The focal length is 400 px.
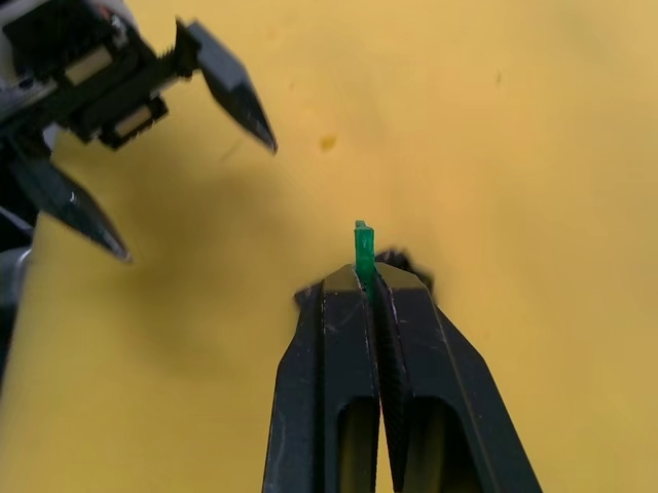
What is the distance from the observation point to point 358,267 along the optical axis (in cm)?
8.9

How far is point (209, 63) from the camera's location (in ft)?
0.578

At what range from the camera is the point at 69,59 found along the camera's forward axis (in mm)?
166

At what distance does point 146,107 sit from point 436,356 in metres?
0.200

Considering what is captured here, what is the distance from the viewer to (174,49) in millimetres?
194

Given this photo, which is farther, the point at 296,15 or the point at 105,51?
the point at 296,15

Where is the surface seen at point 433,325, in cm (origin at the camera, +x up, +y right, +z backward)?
(-1.4, 1.8, -7.0)

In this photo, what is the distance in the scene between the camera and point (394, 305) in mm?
74

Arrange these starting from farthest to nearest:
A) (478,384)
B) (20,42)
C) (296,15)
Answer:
(296,15) → (20,42) → (478,384)

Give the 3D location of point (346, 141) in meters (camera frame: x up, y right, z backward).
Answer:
(0.068, 0.012, -0.266)

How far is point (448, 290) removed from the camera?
0.745ft

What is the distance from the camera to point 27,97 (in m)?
0.165

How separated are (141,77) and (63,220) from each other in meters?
0.076

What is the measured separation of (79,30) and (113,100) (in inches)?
1.22

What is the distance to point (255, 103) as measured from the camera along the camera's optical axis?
0.595 ft

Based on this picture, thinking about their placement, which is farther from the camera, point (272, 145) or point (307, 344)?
point (272, 145)

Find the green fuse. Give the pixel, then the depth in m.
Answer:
(362, 249), 0.091 m

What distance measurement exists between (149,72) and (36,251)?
0.439 ft
